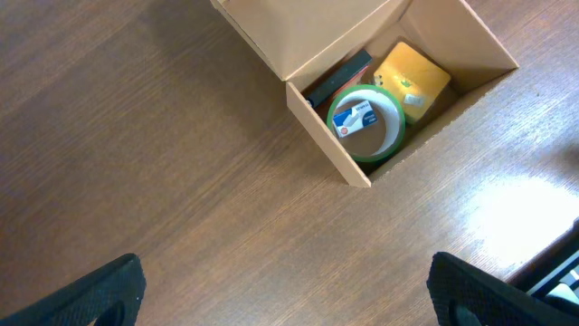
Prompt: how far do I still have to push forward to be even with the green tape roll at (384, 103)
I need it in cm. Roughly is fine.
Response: 27 cm

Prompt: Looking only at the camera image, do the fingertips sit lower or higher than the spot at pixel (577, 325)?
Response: Higher

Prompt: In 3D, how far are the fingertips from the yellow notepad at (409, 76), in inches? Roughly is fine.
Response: 13 in

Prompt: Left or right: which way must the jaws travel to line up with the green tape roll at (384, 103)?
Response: Right

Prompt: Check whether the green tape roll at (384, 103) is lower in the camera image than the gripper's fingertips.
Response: No

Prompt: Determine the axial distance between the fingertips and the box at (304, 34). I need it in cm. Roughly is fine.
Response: 25 cm

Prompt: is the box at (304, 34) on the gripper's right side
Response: Yes

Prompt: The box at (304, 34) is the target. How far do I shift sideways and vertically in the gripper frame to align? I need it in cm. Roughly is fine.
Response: Right by 1 cm and up by 6 cm

